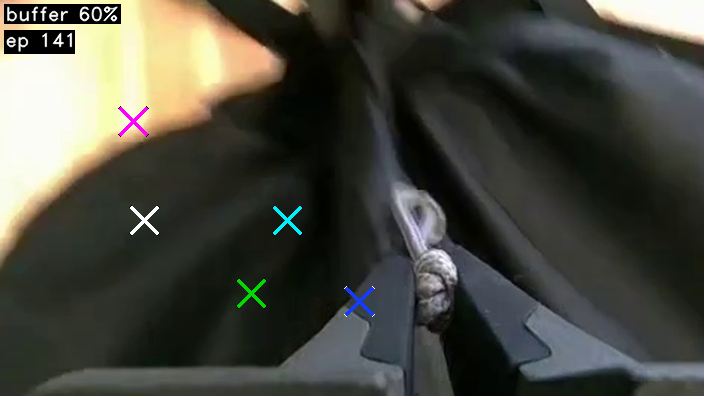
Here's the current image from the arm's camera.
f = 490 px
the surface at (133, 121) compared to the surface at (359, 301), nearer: surface at (359, 301)
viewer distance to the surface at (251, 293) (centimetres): 22.3
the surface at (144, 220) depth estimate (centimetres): 23.0
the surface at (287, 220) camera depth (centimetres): 23.2
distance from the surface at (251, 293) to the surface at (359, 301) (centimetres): 15.5
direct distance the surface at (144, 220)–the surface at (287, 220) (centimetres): 6.6
